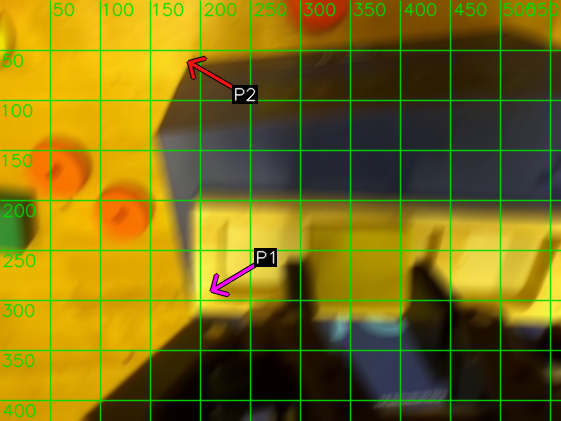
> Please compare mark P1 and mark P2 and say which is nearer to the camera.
mark P1
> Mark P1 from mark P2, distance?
15.0cm
